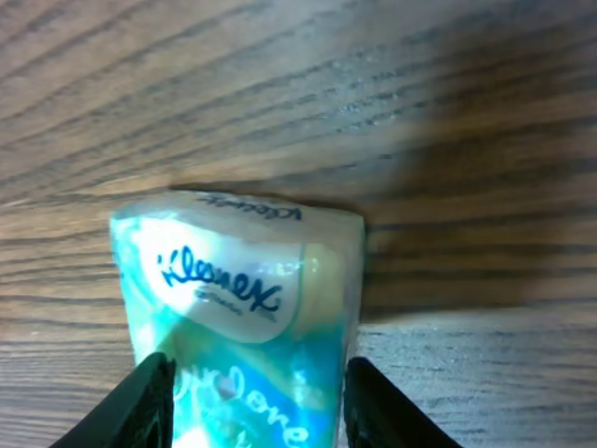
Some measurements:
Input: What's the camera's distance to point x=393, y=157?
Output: about 9.2 cm
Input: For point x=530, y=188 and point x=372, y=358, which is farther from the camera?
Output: point x=372, y=358
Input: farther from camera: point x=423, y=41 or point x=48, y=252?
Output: point x=48, y=252
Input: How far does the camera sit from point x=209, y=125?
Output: about 9.9 cm
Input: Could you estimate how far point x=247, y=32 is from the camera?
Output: about 8.9 cm
